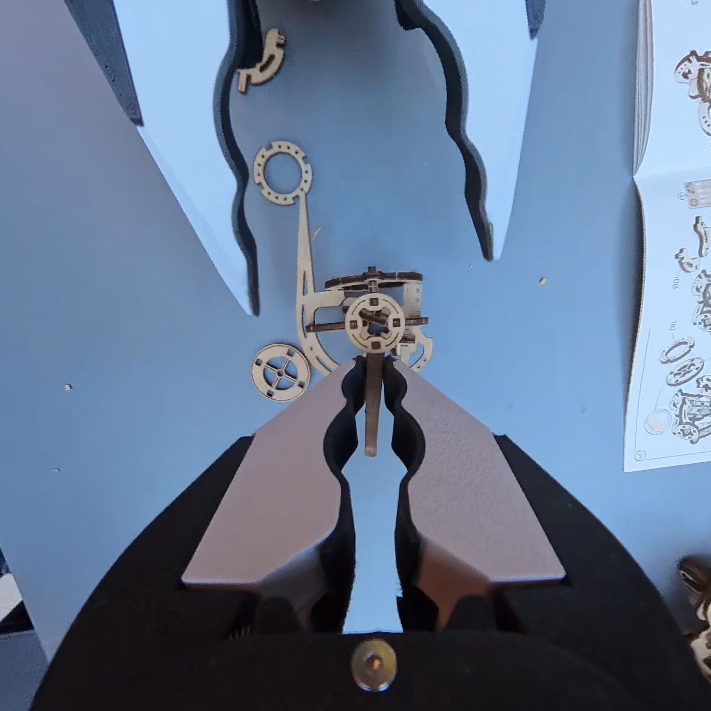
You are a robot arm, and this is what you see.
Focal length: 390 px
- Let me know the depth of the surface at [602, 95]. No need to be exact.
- approx. 18 centimetres
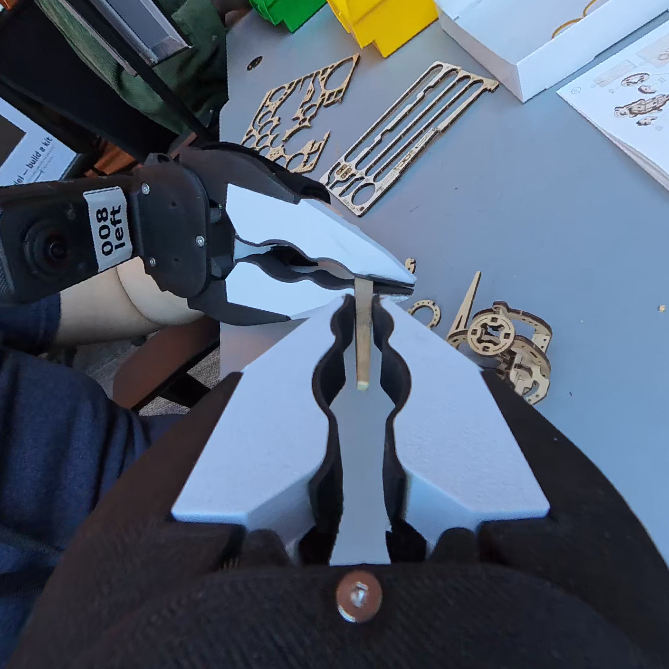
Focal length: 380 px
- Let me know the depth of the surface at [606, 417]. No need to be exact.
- approx. 18 centimetres
